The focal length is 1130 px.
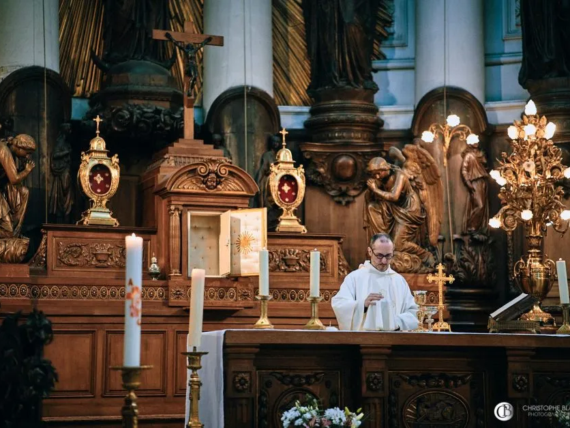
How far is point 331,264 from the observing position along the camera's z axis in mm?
12832

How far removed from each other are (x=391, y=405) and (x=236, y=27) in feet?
25.0

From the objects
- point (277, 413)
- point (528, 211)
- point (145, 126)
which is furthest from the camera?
point (145, 126)

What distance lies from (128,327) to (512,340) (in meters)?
3.55

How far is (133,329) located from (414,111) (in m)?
9.89

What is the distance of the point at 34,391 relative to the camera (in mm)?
5449

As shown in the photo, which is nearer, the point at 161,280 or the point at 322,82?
the point at 161,280

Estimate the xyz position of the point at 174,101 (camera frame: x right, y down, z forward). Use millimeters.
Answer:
(-1344, -1365, 13778)

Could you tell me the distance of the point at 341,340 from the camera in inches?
299

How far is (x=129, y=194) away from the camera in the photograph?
13.9m

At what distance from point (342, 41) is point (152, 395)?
5.45m

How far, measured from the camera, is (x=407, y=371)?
25.9 feet

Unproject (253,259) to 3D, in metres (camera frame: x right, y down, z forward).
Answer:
(-0.33, 0.47, 11.78)

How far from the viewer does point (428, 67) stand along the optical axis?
1485 cm

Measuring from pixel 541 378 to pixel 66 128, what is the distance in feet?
23.4

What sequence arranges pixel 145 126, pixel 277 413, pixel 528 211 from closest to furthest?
1. pixel 277 413
2. pixel 528 211
3. pixel 145 126

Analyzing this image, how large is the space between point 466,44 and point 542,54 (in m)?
1.08

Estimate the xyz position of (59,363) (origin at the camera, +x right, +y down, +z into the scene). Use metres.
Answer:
(-2.22, 1.47, 11.19)

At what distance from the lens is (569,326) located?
8.83m

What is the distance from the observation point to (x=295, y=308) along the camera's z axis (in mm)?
12398

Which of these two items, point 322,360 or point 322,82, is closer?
point 322,360

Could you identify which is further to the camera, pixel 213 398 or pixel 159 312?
pixel 159 312

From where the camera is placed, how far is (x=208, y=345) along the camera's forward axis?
796 centimetres
